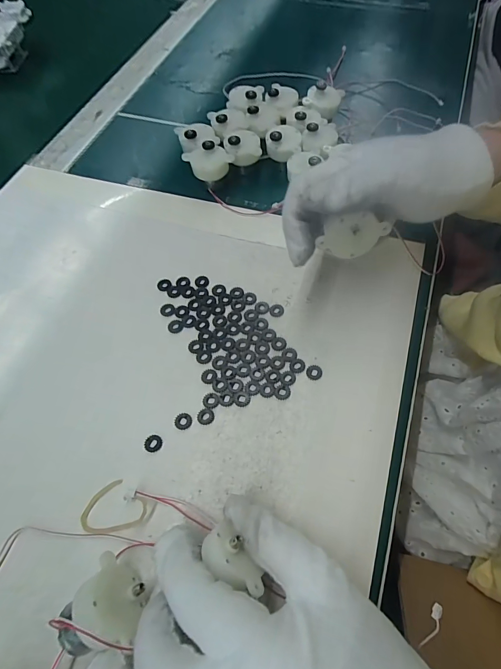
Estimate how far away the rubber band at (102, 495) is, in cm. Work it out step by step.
Edge pixels: (81, 513), (150, 513)
Actual size ~ 3.9 cm
Size in the image = 150 - 81 = 69 px
Focal length ~ 350 px
Depth = focal length * actual size / size in the image = 350 * 3.9 / 69 = 19.8 cm
